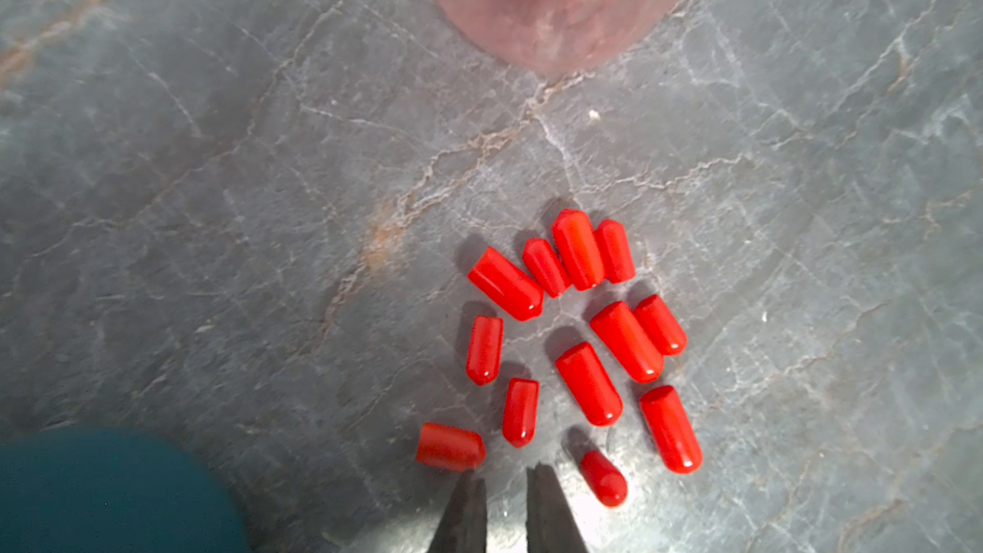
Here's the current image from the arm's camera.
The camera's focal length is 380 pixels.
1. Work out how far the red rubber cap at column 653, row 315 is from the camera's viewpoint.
~4.5 inches.
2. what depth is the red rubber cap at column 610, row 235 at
~4.6 inches.
